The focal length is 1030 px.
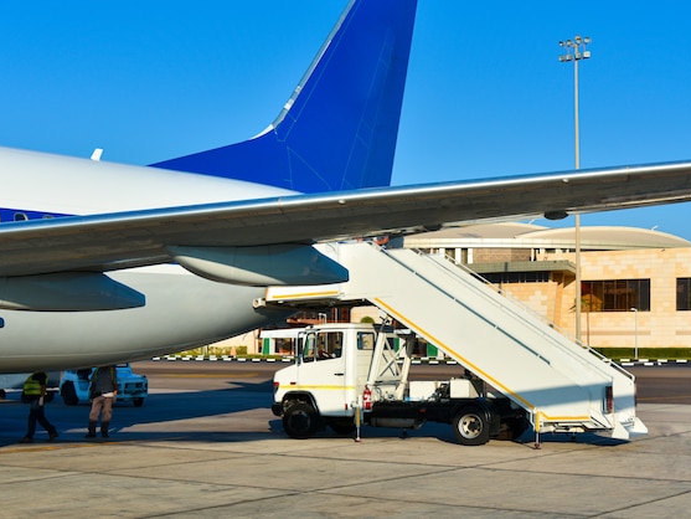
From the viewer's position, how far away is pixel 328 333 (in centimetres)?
2033

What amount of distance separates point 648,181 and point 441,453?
9160 millimetres

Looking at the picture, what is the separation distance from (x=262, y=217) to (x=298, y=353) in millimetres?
11212

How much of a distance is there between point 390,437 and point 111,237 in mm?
10907

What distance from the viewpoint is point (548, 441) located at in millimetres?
19448

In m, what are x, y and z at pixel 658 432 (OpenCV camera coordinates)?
(6.45, 3.57, 21.26)

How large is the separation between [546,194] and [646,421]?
635 inches

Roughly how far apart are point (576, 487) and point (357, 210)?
5783mm

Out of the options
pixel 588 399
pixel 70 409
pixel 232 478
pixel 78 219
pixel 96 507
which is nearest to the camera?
pixel 78 219

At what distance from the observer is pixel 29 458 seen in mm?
16638

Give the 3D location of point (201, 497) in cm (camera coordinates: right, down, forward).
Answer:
(-177, 292, 1262)

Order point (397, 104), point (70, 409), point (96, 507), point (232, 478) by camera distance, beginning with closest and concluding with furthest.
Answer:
point (96, 507) < point (232, 478) < point (397, 104) < point (70, 409)

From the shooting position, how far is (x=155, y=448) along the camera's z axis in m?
18.1

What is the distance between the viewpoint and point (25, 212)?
45.5 feet

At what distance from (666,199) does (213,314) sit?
320 inches

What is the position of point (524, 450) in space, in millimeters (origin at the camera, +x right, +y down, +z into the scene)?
(3114, 3319, 17943)

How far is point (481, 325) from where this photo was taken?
19.2 meters

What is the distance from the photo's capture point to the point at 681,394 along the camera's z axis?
116 ft

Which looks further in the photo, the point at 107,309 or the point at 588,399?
the point at 588,399

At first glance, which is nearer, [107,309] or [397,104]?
[107,309]

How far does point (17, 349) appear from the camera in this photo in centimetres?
1413

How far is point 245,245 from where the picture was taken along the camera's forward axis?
420 inches
